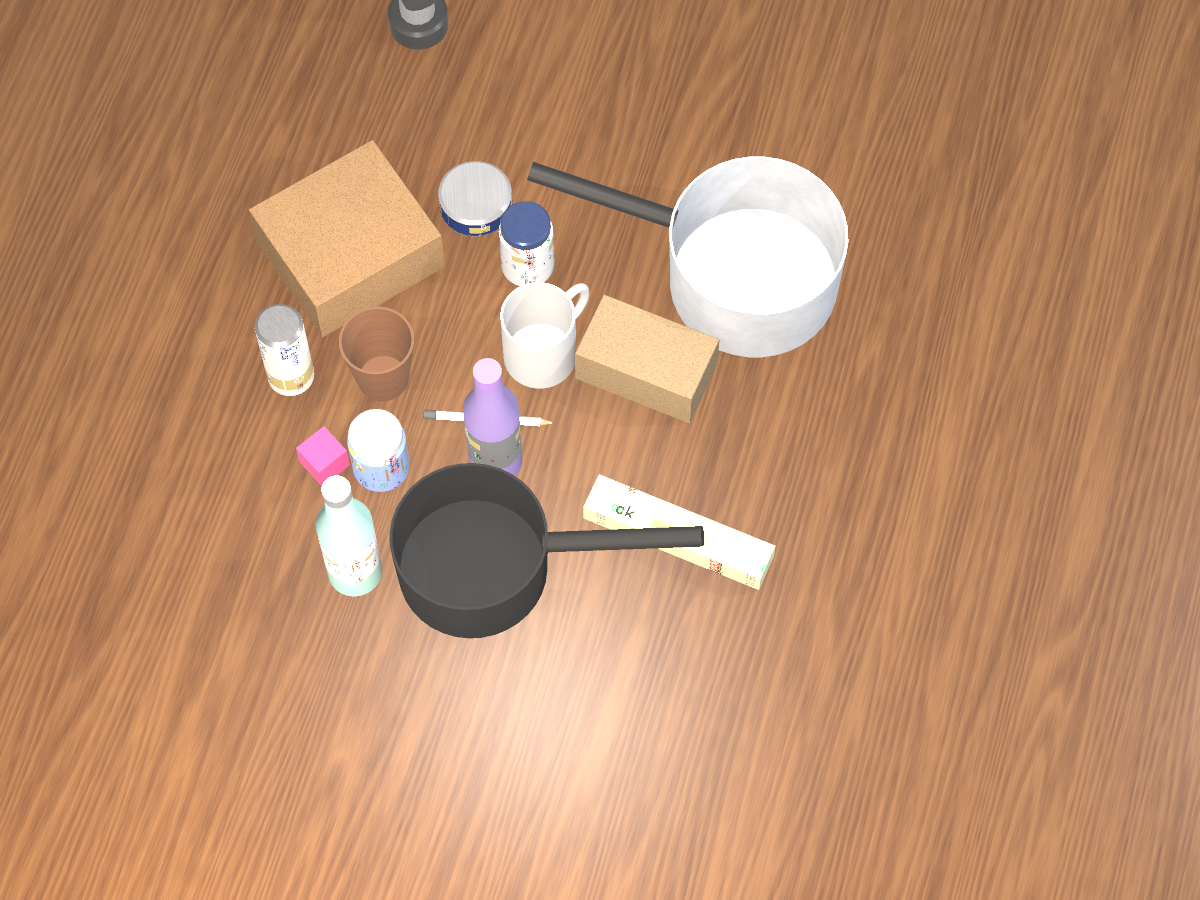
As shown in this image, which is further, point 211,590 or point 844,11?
point 844,11

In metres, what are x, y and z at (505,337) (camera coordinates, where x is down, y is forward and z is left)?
(-0.125, 3.067, 0.105)

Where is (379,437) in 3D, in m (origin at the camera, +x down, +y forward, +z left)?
(-0.014, 3.011, 0.240)

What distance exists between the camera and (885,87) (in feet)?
10.821

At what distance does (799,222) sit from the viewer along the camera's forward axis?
3220mm

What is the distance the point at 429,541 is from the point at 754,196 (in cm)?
55.8

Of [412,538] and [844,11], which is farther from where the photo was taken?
[844,11]

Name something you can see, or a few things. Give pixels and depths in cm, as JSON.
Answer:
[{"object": "cube", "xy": [323, 455], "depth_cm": 306.3}, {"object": "jar", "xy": [526, 243], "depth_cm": 309.7}]

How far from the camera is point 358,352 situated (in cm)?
312.0

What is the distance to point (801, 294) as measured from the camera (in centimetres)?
318.2

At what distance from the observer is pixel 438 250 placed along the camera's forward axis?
3.158 meters

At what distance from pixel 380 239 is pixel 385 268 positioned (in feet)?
0.117

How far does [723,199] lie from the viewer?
319.6 centimetres

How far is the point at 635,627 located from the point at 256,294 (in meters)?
0.596

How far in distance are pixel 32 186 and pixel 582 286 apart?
67.5 centimetres

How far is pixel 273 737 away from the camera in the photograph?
2973 mm

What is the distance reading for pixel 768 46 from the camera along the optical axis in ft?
10.899
